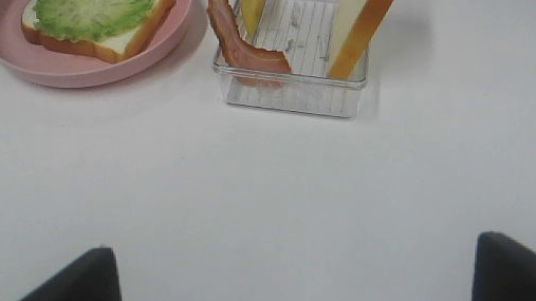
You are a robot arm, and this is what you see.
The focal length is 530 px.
<question>whats the distance gripper tips -> the bacon at (x=242, y=55)
Tell me briefly.</question>
<answer>Approximately 36.4 cm.</answer>
